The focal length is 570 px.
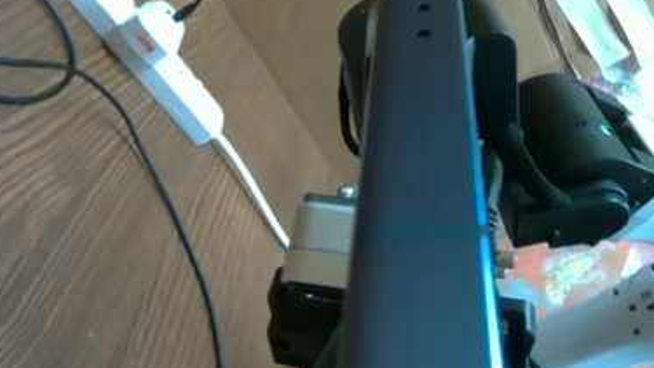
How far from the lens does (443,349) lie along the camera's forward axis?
0.190ft

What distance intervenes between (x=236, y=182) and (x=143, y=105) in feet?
0.48

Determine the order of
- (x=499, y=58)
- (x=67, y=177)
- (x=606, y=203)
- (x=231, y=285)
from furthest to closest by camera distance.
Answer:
(x=231, y=285)
(x=67, y=177)
(x=606, y=203)
(x=499, y=58)

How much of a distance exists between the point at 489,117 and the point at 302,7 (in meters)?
0.69

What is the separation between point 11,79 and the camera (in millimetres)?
425

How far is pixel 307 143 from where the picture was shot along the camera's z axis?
3.081 feet

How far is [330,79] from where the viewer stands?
0.92m

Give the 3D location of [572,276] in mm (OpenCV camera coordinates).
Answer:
(502, 188, 1122)

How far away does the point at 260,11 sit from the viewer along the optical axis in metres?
0.88

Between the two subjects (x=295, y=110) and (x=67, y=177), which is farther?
(x=295, y=110)

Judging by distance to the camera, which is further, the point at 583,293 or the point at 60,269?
the point at 583,293

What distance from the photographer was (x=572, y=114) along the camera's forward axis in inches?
10.51

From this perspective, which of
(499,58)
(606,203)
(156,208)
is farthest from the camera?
(156,208)

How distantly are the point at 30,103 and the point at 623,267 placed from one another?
1078 millimetres

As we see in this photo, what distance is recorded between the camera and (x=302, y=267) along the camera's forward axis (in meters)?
0.21

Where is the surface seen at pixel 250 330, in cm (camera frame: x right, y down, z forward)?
(-7.1, 13.9, 55.9)

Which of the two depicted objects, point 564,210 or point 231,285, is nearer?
point 564,210

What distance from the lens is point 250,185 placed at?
67.2 centimetres

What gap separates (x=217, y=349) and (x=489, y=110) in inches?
14.00

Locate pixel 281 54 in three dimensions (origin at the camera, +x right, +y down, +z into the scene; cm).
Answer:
(-7.1, -20.8, 91.3)

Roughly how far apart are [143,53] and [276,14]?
379 millimetres

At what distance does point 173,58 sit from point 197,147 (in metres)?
0.10

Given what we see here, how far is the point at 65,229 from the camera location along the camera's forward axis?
1.351ft
